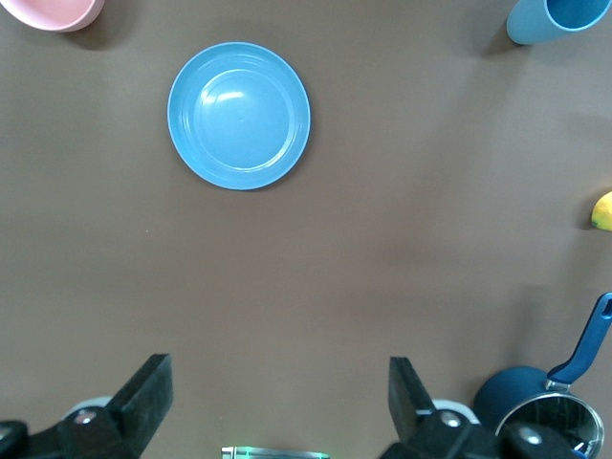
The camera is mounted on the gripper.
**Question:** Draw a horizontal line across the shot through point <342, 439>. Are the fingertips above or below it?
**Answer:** above

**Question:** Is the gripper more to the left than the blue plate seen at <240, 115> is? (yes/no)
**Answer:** no

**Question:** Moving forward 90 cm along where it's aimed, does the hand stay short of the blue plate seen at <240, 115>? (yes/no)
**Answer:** no

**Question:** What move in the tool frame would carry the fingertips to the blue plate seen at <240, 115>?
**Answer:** 8.3 cm left, then 18.2 cm up, then 39.3 cm forward

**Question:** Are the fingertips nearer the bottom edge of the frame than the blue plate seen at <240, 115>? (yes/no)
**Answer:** yes

